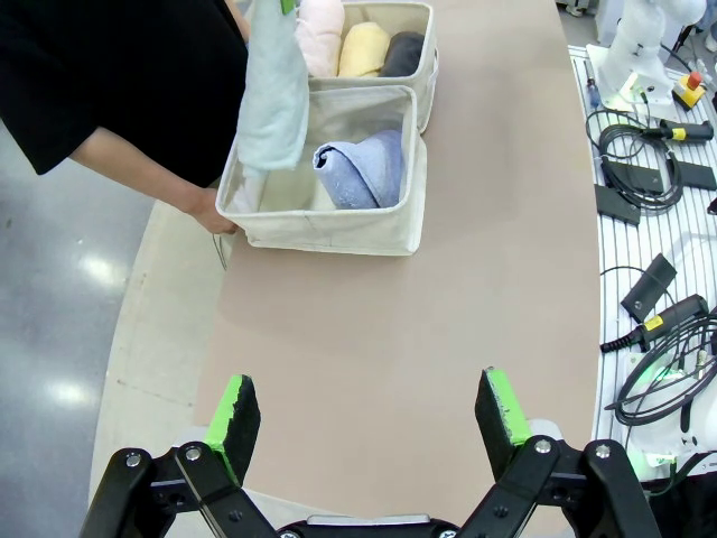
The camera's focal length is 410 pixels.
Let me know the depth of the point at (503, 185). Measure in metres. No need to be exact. Maybe 0.62 m.
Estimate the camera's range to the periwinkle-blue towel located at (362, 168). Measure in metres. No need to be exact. Around 0.50 m.
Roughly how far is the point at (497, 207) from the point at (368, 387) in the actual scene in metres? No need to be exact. About 0.34 m.
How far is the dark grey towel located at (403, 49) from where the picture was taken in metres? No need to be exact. Maybe 0.64 m.
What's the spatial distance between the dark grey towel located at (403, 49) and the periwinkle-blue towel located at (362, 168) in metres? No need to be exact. It's about 0.31 m.
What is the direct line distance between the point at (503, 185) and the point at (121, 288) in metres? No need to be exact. 1.80 m
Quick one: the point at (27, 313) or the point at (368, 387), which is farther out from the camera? It would be the point at (27, 313).
